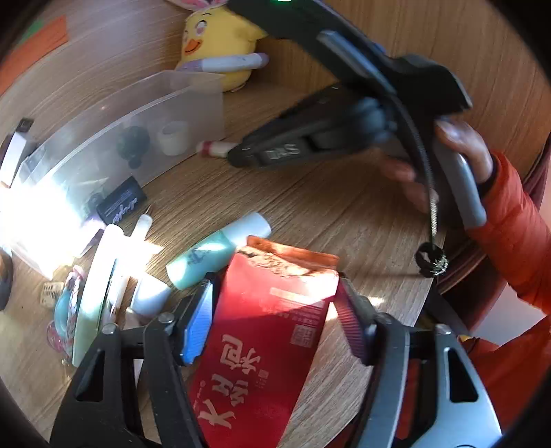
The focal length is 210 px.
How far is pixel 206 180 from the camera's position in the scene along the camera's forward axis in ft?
0.588

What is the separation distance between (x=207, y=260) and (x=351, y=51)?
0.127m

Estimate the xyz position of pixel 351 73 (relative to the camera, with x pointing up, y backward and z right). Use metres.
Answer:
(0.058, -0.063, 0.029)

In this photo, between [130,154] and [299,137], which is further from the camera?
[130,154]

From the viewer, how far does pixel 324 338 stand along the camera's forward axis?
0.106 metres

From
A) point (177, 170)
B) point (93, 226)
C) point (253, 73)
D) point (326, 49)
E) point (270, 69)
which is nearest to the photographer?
point (326, 49)

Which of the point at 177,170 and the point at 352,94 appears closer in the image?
the point at 352,94

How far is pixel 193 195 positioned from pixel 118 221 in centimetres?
7.2

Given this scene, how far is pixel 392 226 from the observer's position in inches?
5.98

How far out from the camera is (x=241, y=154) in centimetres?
9.9

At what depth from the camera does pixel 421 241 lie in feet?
0.470

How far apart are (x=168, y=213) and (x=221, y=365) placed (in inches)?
4.83

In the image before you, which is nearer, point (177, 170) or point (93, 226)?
point (93, 226)

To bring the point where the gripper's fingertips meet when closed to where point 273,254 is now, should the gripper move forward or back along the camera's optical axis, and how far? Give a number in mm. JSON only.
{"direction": "back", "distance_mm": 23}

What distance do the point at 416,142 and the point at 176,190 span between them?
0.590ft

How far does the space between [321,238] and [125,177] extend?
174mm

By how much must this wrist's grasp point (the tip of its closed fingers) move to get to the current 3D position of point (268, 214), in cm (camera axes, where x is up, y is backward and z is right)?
(4.1, -2.7, -0.5)

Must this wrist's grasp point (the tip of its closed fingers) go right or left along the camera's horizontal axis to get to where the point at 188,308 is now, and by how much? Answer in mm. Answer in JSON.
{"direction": "left", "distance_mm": 37}

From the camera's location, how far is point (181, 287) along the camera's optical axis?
4.49 inches

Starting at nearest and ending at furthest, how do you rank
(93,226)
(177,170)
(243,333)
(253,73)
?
(243,333)
(93,226)
(177,170)
(253,73)

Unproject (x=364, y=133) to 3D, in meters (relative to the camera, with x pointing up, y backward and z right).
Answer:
(0.034, -0.071, 0.034)

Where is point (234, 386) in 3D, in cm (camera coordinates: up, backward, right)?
(-8.0, -8.0, -2.0)

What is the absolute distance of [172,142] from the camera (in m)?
0.173

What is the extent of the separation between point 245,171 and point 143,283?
5.01 inches

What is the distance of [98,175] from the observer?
12.7 centimetres

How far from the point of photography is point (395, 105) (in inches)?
2.44

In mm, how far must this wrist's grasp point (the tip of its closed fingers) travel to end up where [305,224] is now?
47
